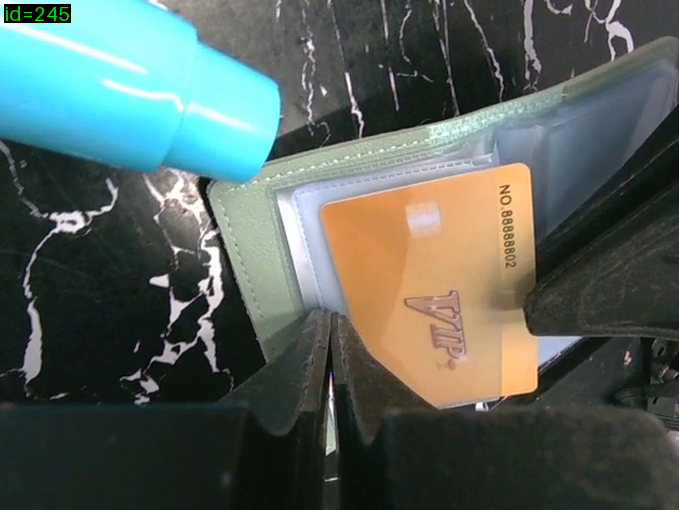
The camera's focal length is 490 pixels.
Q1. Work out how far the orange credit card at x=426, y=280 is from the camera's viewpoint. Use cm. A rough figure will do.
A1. 14

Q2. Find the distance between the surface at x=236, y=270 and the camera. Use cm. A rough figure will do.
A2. 13

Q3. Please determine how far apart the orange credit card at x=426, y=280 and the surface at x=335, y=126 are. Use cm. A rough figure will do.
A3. 5

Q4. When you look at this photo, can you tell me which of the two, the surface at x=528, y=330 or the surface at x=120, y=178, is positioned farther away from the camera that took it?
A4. surface at x=528, y=330

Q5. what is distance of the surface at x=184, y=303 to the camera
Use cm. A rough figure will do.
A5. 13

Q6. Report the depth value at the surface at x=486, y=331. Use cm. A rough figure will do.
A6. 15

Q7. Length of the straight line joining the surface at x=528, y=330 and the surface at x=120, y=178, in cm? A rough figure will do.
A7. 11

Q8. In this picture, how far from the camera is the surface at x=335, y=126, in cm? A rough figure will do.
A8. 14

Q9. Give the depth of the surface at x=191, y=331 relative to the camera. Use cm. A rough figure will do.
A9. 13

